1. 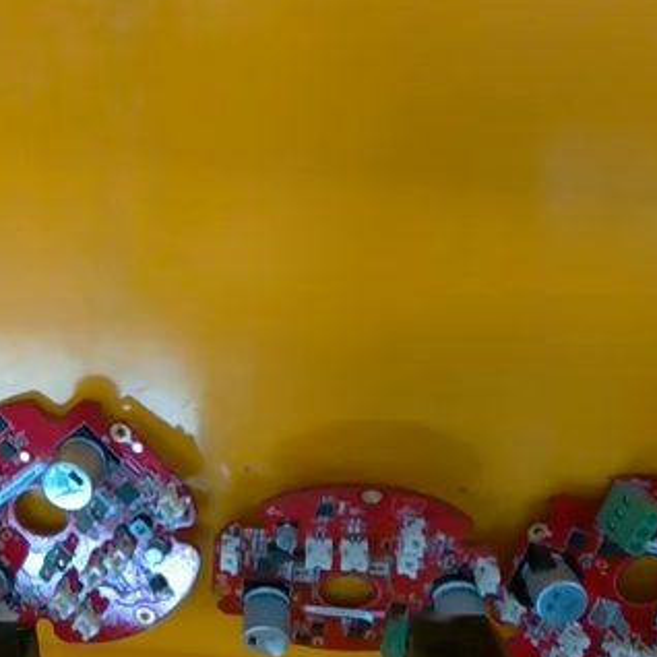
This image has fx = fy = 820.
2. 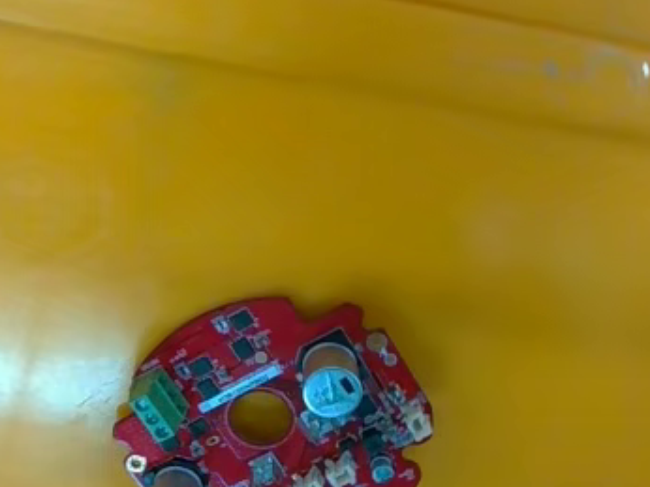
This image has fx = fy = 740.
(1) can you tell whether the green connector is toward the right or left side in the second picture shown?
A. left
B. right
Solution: A
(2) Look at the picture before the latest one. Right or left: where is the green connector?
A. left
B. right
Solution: B
